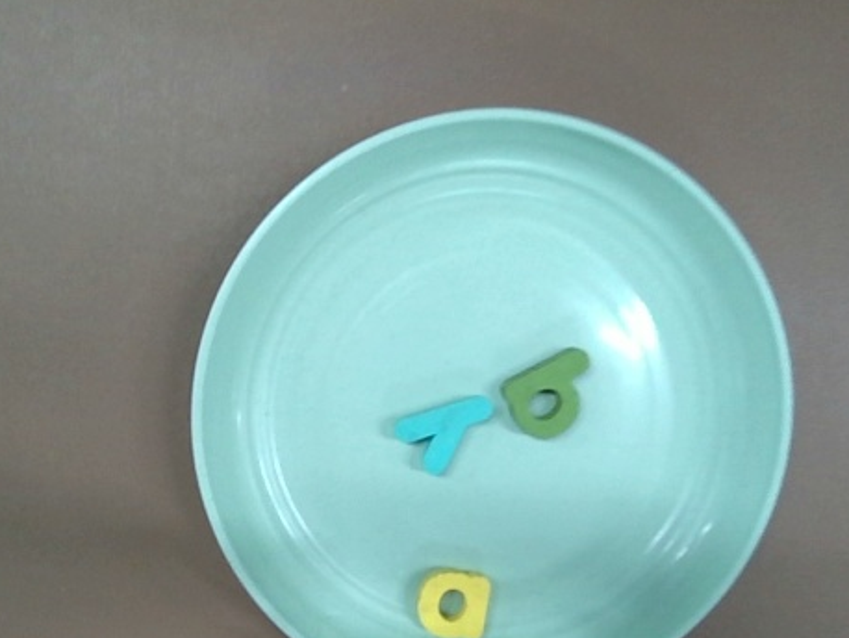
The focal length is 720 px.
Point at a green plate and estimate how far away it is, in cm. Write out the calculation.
Position in the image: (471, 243)
Edge pixels: (193, 409), (790, 409)
Span in pixels = 790 - 193 = 597 px
Real span: about 19.6 cm
Distance = focal length * real span / span in pixels = 720 * 19.6 / 597 = 23.6 cm
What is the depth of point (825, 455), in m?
0.271
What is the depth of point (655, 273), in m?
0.246
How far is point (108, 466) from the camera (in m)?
0.254
